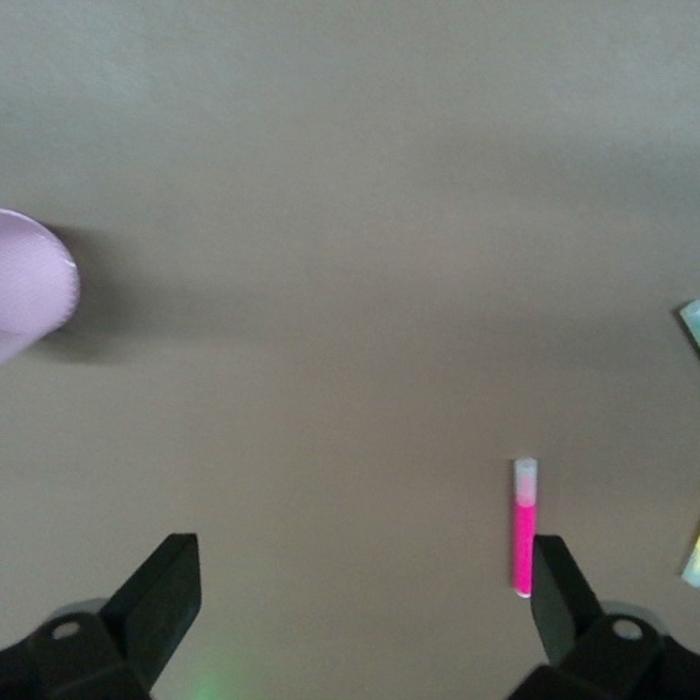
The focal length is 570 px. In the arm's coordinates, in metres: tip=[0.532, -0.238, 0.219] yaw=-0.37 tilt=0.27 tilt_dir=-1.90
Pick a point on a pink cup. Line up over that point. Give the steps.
Pink cup: pixel (3, 276)
Spot straight below the gripper: (380, 328)
Error right in the image: about -0.197 m
Error up in the image: about 0.054 m
Image right, in the arm's axes = (cos(yaw), sin(yaw)) = (cos(-0.37), sin(-0.37)) = (0.932, -0.362)
Image up, in the arm's axes = (-sin(yaw), cos(yaw)) = (0.362, 0.932)
Move = error right * image right + error up * image up = -0.197 * (0.932, -0.362) + 0.054 * (0.362, 0.932) = (-0.164, 0.122) m
New position = tip + move = (0.532, -0.238) + (-0.164, 0.122) = (0.368, -0.116) m
Length of the move = sqrt((-0.164)^2 + 0.122^2) = 0.204 m
Lined up before the move (within 0.02 m)? 0.204 >= 0.02, so no
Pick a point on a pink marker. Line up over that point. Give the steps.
Pink marker: pixel (524, 467)
Spot straight below the gripper: (380, 328)
Error right in the image: about 0.104 m
Error up in the image: about -0.113 m
Image right, in the arm's axes = (cos(yaw), sin(yaw)) = (cos(-0.37), sin(-0.37)) = (0.932, -0.362)
Image up, in the arm's axes = (-sin(yaw), cos(yaw)) = (0.362, 0.932)
Move = error right * image right + error up * image up = 0.104 * (0.932, -0.362) + (-0.113) * (0.362, 0.932) = (0.056, -0.143) m
New position = tip + move = (0.532, -0.238) + (0.056, -0.143) = (0.588, -0.381) m
Length of the move = sqrt(0.056^2 + (-0.143)^2) = 0.154 m
Lined up before the move (within 0.02 m)? 0.154 >= 0.02, so no
